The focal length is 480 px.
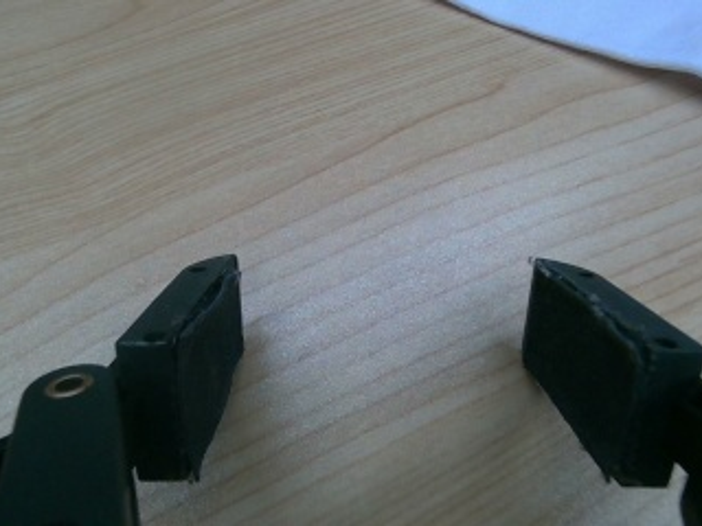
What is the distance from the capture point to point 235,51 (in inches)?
6.20

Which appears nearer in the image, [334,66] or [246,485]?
[246,485]

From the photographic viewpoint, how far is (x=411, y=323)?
11.0 centimetres

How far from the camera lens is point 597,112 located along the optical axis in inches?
5.75

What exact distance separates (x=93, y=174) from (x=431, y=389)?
10.6 cm

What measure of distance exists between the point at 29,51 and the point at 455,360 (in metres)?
0.17

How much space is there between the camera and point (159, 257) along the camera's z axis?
0.385 ft

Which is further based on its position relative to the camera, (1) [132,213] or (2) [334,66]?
(2) [334,66]

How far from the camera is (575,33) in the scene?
6.39 inches

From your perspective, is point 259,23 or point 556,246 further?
point 259,23

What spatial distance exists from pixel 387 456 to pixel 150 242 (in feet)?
0.25

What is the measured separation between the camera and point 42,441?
0.05m

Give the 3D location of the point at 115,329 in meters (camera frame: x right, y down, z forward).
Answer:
(-0.054, 0.015, 0.107)

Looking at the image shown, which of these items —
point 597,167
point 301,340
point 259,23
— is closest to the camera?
point 301,340

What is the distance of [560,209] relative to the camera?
12.8 centimetres

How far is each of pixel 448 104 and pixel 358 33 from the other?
4.4cm

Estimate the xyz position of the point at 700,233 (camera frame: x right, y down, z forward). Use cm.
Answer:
(9.1, -0.8, 12.5)

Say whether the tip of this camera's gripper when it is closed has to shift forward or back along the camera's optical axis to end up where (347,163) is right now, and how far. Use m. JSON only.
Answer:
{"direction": "forward", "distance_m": 0.020}

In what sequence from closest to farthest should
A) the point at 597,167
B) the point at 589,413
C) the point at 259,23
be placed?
1. the point at 589,413
2. the point at 597,167
3. the point at 259,23

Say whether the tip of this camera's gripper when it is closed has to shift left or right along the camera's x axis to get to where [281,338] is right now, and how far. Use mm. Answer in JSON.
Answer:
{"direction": "left", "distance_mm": 22}

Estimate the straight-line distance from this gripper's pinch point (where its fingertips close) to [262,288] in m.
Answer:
0.03

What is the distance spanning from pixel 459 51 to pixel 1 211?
146mm

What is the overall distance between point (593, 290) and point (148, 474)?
2.89 inches

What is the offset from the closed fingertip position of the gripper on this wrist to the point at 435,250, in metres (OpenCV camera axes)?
(0.015, -0.011, 0.006)

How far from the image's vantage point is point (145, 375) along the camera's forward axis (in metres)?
0.06

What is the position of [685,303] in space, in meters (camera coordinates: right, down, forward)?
(0.079, 0.010, 0.114)

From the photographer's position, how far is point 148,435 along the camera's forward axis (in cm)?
6.5
